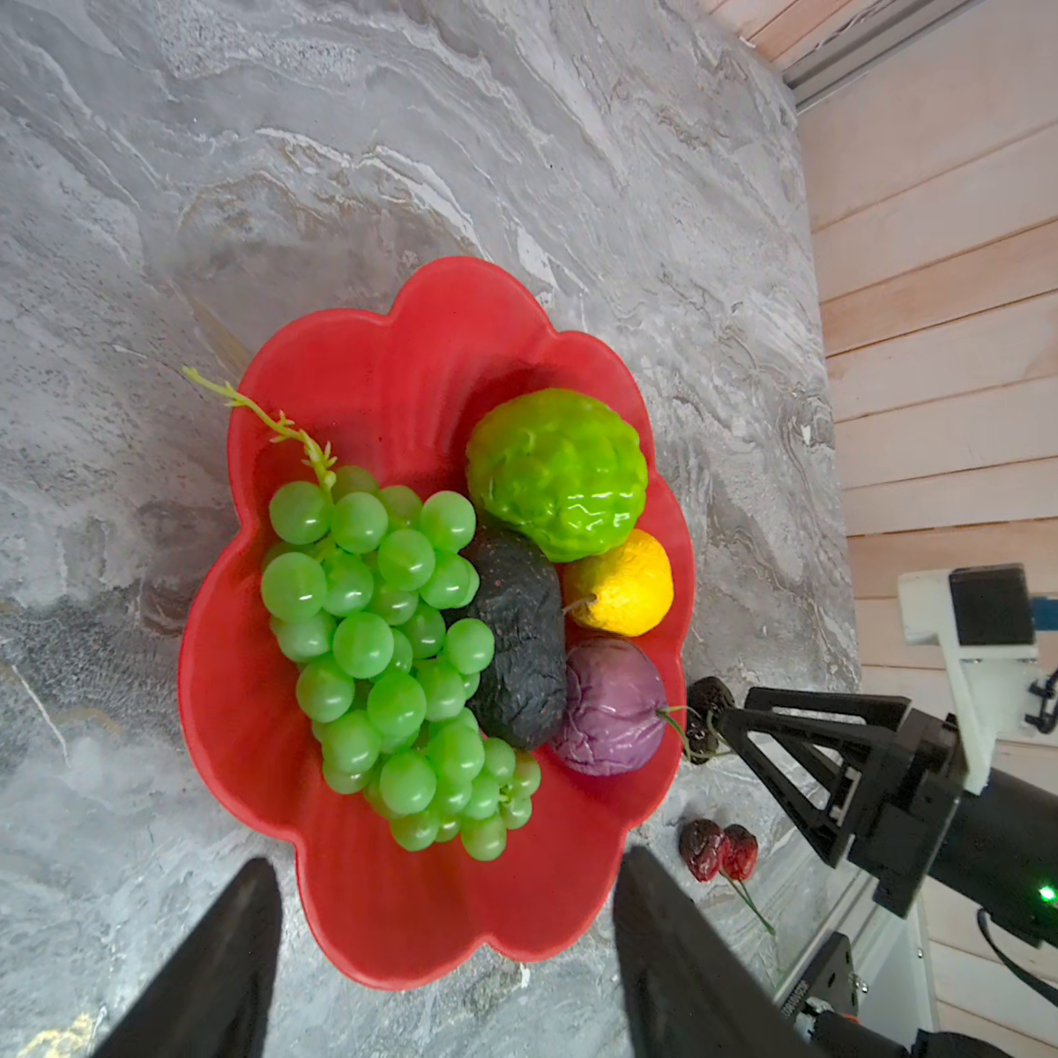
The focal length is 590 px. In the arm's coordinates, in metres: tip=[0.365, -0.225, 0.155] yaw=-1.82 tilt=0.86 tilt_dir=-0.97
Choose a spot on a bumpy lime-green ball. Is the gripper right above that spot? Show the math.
Bumpy lime-green ball: at (555, 450)
Spot straight below the gripper: (241, 781)
Gap right in the picture ≈ 0.111 m
Gap up in the picture ≈ 0.104 m
Picture right, in the arm's axes = (cos(yaw), sin(yaw)) = (cos(-1.82), sin(-1.82)) = (-0.247, -0.969)
Picture up, in the arm's axes = (-sin(yaw), cos(yaw)) = (0.969, -0.247)
Move = gap right × picture right + gap up × picture up = 0.111 × (-0.247, -0.969) + 0.104 × (0.969, -0.247) = (0.073, -0.133) m
New position = tip + move = (0.365, -0.225) + (0.073, -0.133) = (0.438, -0.358) m
Length of the move = √(0.073² + (-0.133)²) = 0.152 m
Lined up (within 0.02 m)? 0.152 ≥ 0.02, so no
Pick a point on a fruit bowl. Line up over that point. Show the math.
Fruit bowl: at (390, 383)
Spot straight below the gripper: (241, 781)
Gap right in the picture ≈ 0.058 m
Gap up in the picture ≈ 0.128 m
Picture right, in the arm's axes = (cos(yaw), sin(yaw)) = (cos(-1.82), sin(-1.82)) = (-0.247, -0.969)
Picture up, in the arm's axes = (-sin(yaw), cos(yaw)) = (0.969, -0.247)
Move = gap right × picture right + gap up × picture up = 0.058 × (-0.247, -0.969) + 0.128 × (0.969, -0.247) = (0.110, -0.088) m
New position = tip + move = (0.365, -0.225) + (0.110, -0.088) = (0.475, -0.313) m
Length of the move = √(0.110² + (-0.088)²) = 0.141 m
Lined up already (within 0.02 m)? 0.141 ≥ 0.02, so no
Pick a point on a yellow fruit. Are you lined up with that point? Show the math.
Yellow fruit: at (619, 585)
Spot straight below the gripper: (241, 781)
Gap right in the picture ≈ 0.163 m
Gap up in the picture ≈ 0.057 m
Picture right, in the arm's axes = (cos(yaw), sin(yaw)) = (cos(-1.82), sin(-1.82)) = (-0.247, -0.969)
Picture up, in the arm's axes = (-sin(yaw), cos(yaw)) = (0.969, -0.247)
Move = gap right × picture right + gap up × picture up = 0.163 × (-0.247, -0.969) + 0.057 × (0.969, -0.247) = (0.015, -0.172) m
New position = tip + move = (0.365, -0.225) + (0.015, -0.172) = (0.380, -0.397) m
Length of the move = √(0.015² + (-0.172)²) = 0.173 m
Lined up (within 0.02 m)? 0.173 ≥ 0.02, so no
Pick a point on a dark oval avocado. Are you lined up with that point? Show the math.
Dark oval avocado: at (519, 600)
Spot straight below the gripper: (241, 781)
Gap right in the picture ≈ 0.101 m
Gap up in the picture ≈ 0.049 m
Picture right, in the arm's axes = (cos(yaw), sin(yaw)) = (cos(-1.82), sin(-1.82)) = (-0.247, -0.969)
Picture up, in the arm's axes = (-sin(yaw), cos(yaw)) = (0.969, -0.247)
Move = gap right × picture right + gap up × picture up = 0.101 × (-0.247, -0.969) + 0.049 × (0.969, -0.247) = (0.023, -0.110) m
New position = tip + move = (0.365, -0.225) + (0.023, -0.110) = (0.388, -0.335) m
Length of the move = √(0.023² + (-0.110)²) = 0.112 m
Lined up (within 0.02 m)? 0.112 ≥ 0.02, so no
